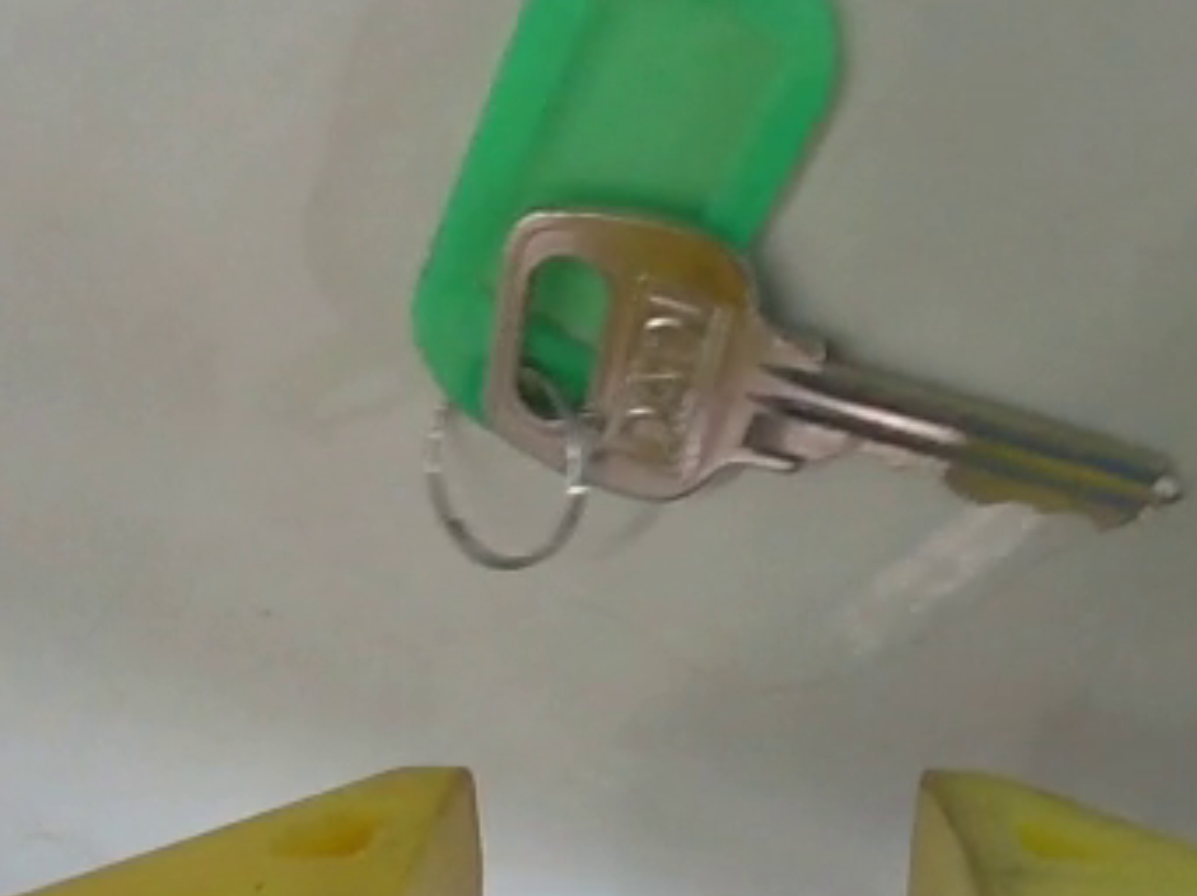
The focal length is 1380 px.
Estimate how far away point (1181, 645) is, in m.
0.110
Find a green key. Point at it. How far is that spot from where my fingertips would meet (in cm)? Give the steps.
Where the fingertips would meet: at (699, 838), depth ≈ 9.4 cm
Green key: at (673, 50), depth ≈ 9.7 cm
Forward = object depth - fingertip depth = 9.7 - 9.4 = 0.3 cm
Right of the fingertips ≈ -0.2 cm
Down from the fingertips ≈ -5.4 cm
Straight-line distance = √(forward² + right² + down²) = √(0.3² + (-0.2)² + (-5.4)²) = 5.4 cm
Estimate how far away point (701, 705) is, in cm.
12.8
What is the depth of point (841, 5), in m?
0.092
